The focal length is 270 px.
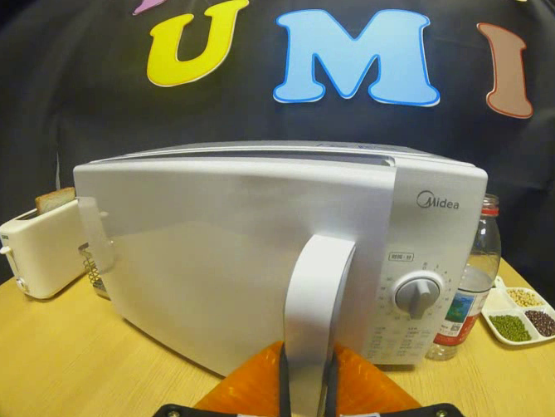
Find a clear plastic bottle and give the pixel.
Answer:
(470, 286)

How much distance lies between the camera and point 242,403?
77 mm

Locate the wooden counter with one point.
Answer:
[45, 378]

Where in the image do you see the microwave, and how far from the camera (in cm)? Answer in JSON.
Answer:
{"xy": [435, 261], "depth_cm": 16.7}

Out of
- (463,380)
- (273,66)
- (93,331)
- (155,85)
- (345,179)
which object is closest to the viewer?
(345,179)

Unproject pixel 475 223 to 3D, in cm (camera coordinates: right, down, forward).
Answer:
(13.4, 0.7, 15.0)

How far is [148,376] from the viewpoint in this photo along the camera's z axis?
0.23 m

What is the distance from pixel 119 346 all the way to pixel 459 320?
41.3 centimetres

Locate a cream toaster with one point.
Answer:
(41, 248)

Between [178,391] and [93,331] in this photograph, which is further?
[93,331]

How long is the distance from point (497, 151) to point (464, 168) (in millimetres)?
442

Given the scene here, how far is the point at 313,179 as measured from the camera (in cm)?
11.2

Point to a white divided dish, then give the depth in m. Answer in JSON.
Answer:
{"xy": [526, 318], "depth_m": 0.227}

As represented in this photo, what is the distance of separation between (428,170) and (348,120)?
0.41m

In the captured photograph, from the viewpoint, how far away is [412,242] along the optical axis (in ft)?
0.55

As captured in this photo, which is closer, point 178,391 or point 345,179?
point 345,179

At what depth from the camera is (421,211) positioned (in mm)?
158

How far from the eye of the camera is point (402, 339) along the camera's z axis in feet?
0.66

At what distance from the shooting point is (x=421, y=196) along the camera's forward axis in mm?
155

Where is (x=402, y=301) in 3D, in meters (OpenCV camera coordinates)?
(0.095, 0.081, 0.181)

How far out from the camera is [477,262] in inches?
7.35

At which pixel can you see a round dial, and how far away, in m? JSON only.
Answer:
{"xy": [417, 292], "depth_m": 0.172}

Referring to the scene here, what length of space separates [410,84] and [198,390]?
658 mm
